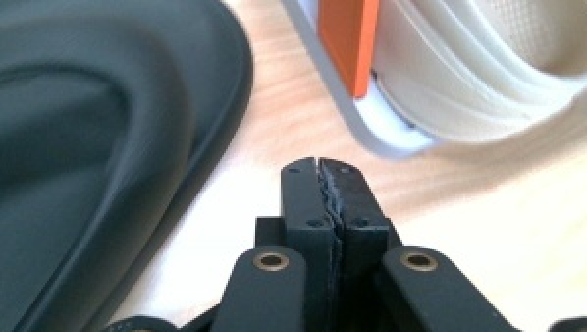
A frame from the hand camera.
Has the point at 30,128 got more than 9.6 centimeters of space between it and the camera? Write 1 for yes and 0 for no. 1
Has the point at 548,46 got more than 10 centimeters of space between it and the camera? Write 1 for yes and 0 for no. 1
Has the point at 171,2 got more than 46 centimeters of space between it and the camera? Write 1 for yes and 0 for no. 0
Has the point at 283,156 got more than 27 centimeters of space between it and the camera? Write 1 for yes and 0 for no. 0
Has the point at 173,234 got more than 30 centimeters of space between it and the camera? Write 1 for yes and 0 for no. 0
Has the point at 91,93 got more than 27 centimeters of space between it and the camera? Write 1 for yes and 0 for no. 0
